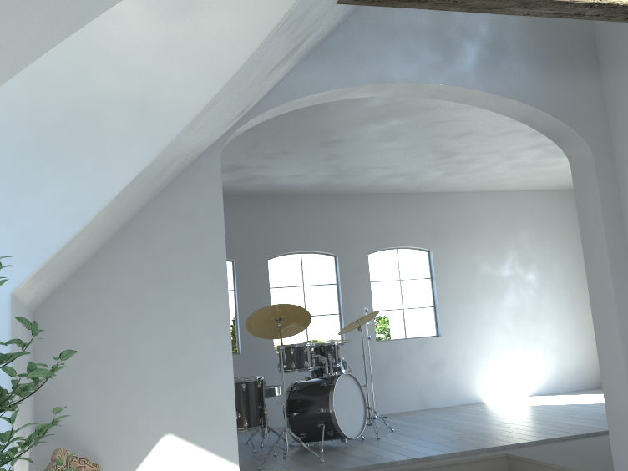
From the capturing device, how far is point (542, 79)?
16.4ft

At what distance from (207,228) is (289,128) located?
106 inches

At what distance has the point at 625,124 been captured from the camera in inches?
195

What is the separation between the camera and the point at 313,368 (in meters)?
7.22

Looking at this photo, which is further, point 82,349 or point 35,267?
point 82,349

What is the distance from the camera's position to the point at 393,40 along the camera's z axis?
472cm

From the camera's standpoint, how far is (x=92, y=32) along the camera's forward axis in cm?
249

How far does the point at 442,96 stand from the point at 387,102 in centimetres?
121

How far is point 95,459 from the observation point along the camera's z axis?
12.6 ft

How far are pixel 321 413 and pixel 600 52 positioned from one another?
4029mm

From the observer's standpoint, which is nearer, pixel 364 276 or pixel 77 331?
pixel 77 331

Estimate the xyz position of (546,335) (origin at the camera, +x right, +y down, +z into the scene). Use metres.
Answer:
(3.33, 1.43, 10.60)

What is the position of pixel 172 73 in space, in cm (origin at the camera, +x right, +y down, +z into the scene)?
(-52, -59, 270)

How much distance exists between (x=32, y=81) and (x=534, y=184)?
8.95 meters

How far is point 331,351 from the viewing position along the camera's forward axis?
7591 mm

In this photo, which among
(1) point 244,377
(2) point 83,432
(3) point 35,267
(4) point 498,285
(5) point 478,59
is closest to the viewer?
(3) point 35,267

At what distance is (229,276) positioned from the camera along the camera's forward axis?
31.2 feet

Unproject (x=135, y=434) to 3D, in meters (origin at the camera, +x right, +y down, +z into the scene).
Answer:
(-0.93, 1.04, 3.92)

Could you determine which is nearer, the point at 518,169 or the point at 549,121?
the point at 549,121

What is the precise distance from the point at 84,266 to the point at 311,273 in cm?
601

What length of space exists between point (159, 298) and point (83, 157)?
4.67ft

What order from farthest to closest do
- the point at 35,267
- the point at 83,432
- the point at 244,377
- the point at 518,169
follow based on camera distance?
the point at 518,169 → the point at 244,377 → the point at 83,432 → the point at 35,267

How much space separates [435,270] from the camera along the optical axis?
1026 cm
